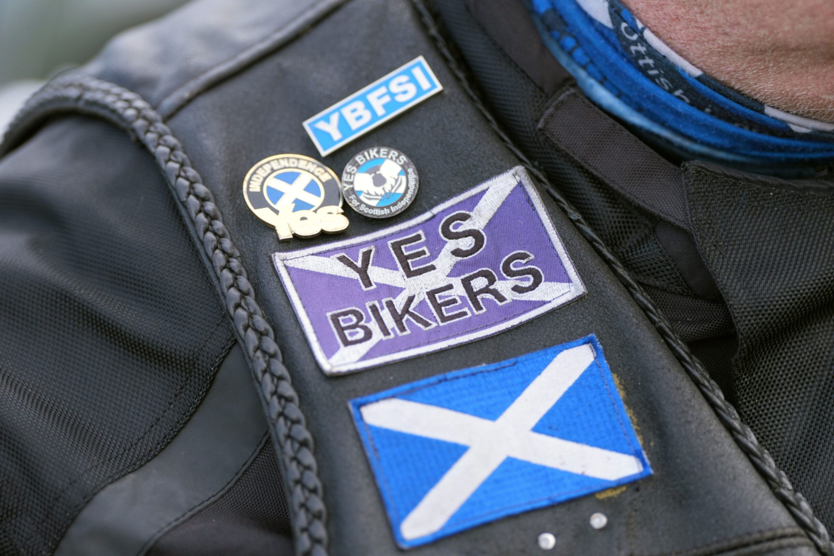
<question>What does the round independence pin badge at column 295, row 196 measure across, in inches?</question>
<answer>1.0in.</answer>
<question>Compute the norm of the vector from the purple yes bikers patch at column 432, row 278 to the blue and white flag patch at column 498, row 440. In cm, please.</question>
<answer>5.1cm.</answer>
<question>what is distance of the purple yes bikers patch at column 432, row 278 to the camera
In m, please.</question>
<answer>0.298m.</answer>
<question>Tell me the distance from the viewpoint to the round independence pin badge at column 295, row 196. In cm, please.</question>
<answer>31.0cm.</answer>
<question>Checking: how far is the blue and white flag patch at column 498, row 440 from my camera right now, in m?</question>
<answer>0.277m.</answer>
